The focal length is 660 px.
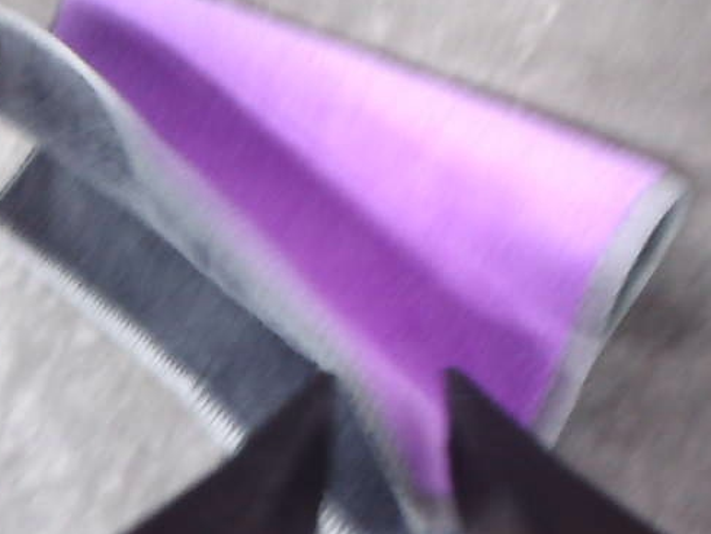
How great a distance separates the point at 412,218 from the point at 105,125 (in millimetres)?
111

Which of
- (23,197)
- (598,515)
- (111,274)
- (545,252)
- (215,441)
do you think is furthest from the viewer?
(23,197)

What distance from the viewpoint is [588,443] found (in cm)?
14.7

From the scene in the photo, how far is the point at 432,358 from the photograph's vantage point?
157 millimetres

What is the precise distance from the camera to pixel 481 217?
0.494ft

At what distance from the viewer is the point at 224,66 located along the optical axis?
204 millimetres

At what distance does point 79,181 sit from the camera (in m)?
0.250

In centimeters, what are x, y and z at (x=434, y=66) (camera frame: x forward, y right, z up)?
(18.7, 2.3, 5.8)

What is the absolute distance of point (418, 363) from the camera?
159 mm

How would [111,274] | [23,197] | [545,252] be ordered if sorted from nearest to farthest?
1. [545,252]
2. [111,274]
3. [23,197]

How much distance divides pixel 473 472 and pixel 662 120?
102 mm

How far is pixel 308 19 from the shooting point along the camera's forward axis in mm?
216

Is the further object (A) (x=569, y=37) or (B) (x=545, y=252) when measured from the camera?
(A) (x=569, y=37)

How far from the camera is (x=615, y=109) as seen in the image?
15.8 centimetres

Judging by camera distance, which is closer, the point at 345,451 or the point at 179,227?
the point at 345,451

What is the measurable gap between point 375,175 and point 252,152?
46mm

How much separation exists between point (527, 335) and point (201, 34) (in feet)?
0.471

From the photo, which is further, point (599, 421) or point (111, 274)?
point (111, 274)

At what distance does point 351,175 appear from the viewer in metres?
0.176

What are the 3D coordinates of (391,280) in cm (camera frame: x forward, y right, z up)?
(16.6, 0.9, -0.3)

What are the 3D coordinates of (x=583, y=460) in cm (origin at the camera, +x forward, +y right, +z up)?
(14.7, 5.1, -4.3)

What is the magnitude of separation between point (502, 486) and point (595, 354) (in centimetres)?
7.3

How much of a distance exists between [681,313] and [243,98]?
0.442 ft
